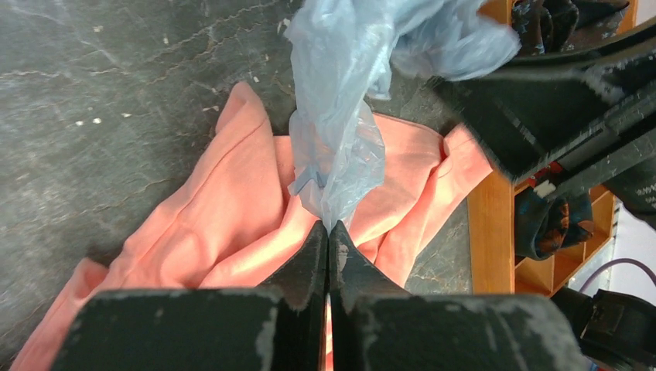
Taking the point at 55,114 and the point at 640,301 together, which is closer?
the point at 55,114

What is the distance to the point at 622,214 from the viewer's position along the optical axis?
2.076 ft

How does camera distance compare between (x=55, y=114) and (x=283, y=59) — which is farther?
(x=283, y=59)

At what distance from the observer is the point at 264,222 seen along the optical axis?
20.1 centimetres

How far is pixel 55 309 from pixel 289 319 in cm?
19.9

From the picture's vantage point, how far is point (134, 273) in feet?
0.572

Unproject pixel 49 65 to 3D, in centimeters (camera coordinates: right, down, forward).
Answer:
(-13.4, -5.7, 15.6)

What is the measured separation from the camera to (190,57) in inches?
7.40

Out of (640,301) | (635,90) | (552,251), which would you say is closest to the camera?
(635,90)

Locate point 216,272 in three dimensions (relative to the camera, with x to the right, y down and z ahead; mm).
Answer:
(-69, 51, 197)

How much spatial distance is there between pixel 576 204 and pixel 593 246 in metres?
0.184

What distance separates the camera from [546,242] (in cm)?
35.0

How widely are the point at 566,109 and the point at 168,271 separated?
23.1 centimetres

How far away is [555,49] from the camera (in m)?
0.296

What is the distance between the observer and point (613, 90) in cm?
15.3

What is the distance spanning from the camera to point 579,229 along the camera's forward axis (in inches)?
13.93

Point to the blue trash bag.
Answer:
(341,143)

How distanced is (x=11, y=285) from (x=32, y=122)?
82 mm
